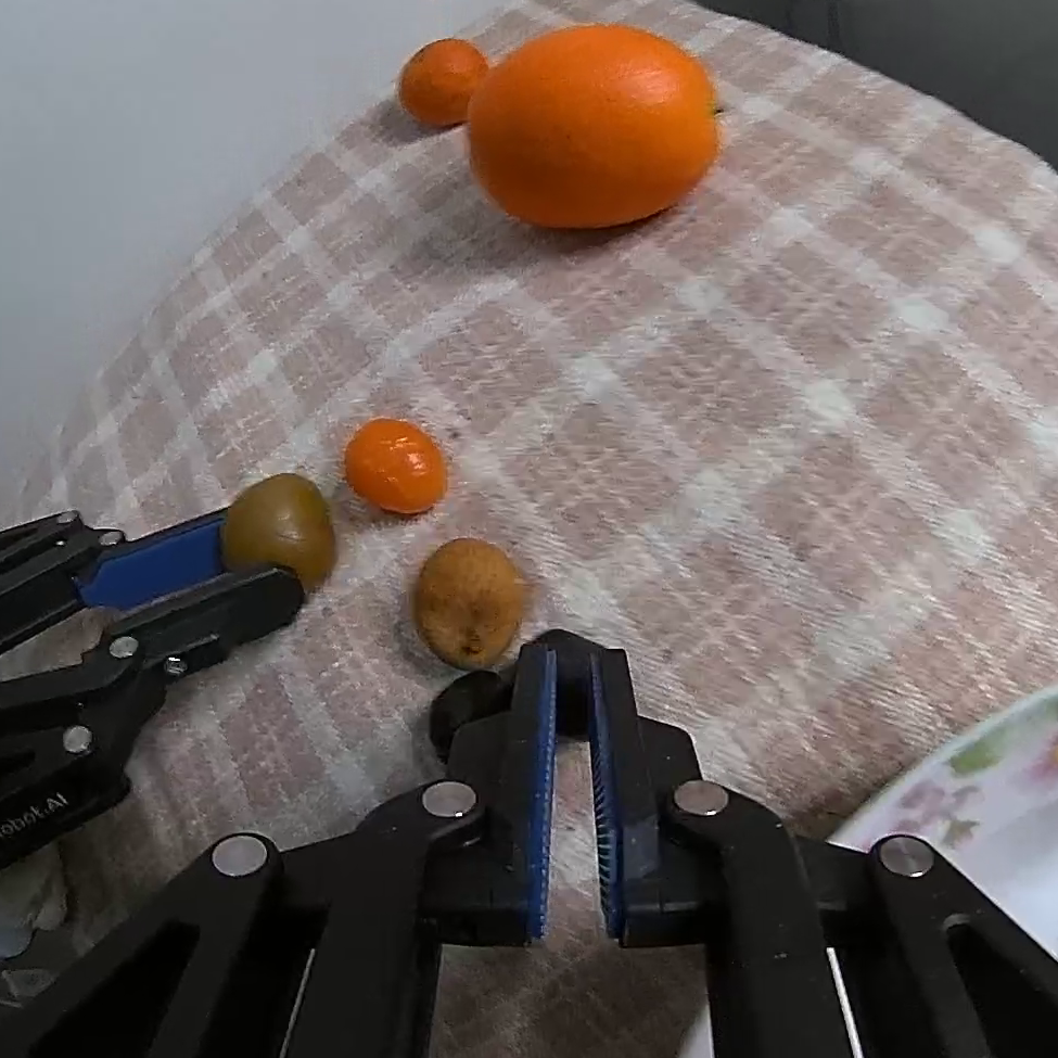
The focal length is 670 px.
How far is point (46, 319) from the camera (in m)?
0.245
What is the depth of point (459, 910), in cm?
6.4
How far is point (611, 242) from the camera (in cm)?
19.5
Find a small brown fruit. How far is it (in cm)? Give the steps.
Location: (470, 589)
Opposite edges: (468, 538), (468, 667)
Apparent span = 667 - 538 = 129 px
Real span ~ 2.9 cm
Distance = focal length * real span / apparent span = 670 * 2.9 / 129 = 15.1 cm
